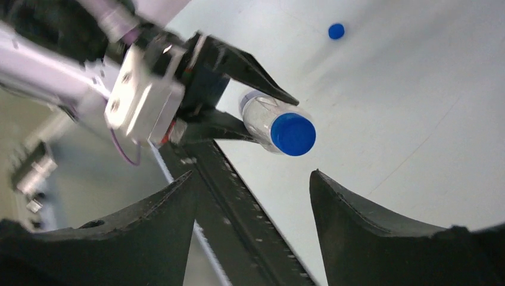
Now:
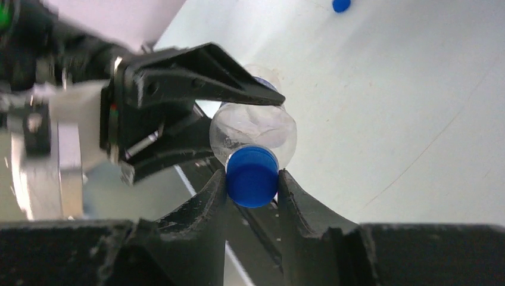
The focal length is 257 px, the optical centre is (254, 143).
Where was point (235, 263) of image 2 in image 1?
[213, 260]
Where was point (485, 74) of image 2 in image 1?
[448, 110]
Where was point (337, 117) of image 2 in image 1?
[324, 132]
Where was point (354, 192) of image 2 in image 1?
hidden
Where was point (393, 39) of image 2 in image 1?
[377, 70]
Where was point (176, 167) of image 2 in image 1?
[160, 163]
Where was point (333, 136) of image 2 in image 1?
[318, 148]
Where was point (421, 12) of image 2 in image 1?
[402, 51]
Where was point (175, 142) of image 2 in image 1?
moved
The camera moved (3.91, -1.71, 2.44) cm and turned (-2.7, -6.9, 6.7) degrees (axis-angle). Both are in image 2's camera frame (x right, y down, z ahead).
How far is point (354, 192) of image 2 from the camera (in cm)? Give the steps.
Same point in image 1: hidden, so can't triangulate
Estimated depth ≈ 38.1 cm
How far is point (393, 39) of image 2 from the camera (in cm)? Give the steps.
Same point in image 1: (377, 70)
Lens distortion: small
Without the rotation = (377, 70) rotated by (2.7, 6.9, -6.7) degrees = (409, 34)
Disparity in x = 409 - 393 = 16 px
Pixels from centre = 409 - 254 = 155 px
Depth = (focal length * move right - pixels from centre * move ahead) / disparity = (257 * 3.91 - 155 * 2.44) / 16 = (1004.87 - 378.2) / 16 = 626.67 / 16 = 39.2 cm
